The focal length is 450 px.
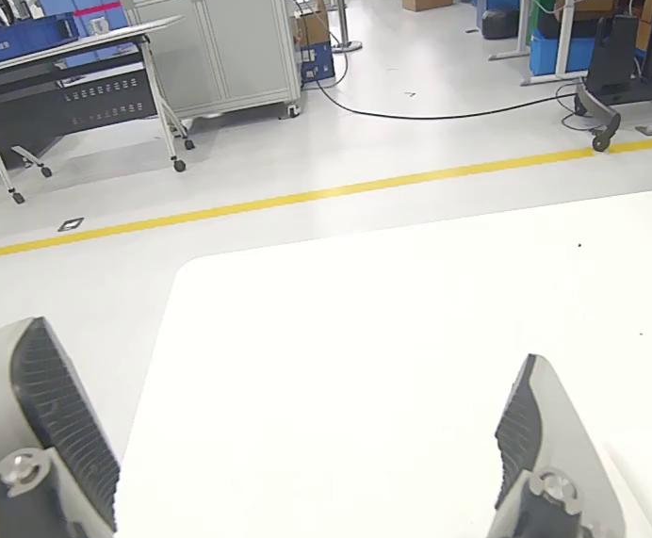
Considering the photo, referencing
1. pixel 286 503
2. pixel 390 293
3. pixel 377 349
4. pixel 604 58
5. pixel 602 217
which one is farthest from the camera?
pixel 604 58

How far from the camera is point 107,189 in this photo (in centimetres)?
272.6

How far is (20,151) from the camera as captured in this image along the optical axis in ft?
9.69

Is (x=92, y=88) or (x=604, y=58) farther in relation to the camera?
(x=92, y=88)

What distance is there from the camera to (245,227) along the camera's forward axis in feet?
6.97

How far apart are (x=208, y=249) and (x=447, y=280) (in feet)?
5.61

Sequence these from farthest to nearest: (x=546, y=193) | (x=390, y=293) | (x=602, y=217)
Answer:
(x=546, y=193) → (x=602, y=217) → (x=390, y=293)

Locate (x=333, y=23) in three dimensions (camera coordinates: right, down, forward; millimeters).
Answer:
(72, -2692, 5344)

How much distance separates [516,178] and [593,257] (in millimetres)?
1827

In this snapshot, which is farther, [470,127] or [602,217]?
[470,127]

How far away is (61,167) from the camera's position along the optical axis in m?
3.17

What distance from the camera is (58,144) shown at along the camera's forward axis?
3620 millimetres

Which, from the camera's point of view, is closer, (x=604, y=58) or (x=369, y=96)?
(x=604, y=58)

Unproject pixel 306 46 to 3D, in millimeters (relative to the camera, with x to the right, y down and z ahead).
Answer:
(-156, -1741, 3801)

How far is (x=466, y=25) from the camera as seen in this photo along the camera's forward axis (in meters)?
4.62

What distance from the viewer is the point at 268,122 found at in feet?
10.64

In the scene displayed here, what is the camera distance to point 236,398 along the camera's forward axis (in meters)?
0.35

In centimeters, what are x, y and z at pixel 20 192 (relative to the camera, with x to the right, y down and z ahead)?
(-201.2, -51.2, 292.7)

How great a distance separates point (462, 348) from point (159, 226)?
2123mm

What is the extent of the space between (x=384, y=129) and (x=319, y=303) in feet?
8.36

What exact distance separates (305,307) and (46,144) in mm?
4095

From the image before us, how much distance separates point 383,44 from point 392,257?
4607 millimetres

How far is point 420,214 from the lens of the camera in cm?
199.2
